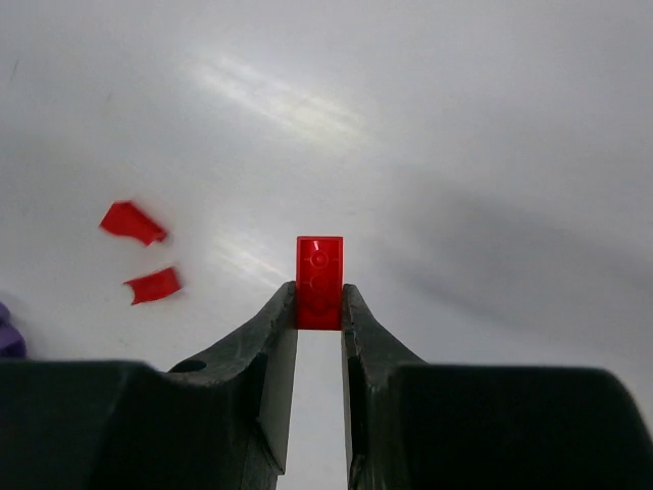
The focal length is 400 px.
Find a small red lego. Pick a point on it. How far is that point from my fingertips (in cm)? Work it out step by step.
Where the fingertips would meet: at (320, 292), depth ≈ 14.9 cm
Small red lego: at (318, 279), depth ≈ 14.7 cm
Ahead = object depth − fingertip depth = 14.7 − 14.9 = -0.2 cm
Right of the fingertips ≈ -0.1 cm
Down from the fingertips ≈ -0.5 cm
Distance = √(ahead² + right² + down²) = √((-0.2)² + (-0.1)² + (-0.5)²) = 0.5 cm
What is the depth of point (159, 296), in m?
0.249
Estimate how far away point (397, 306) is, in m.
0.239
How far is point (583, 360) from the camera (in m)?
0.231
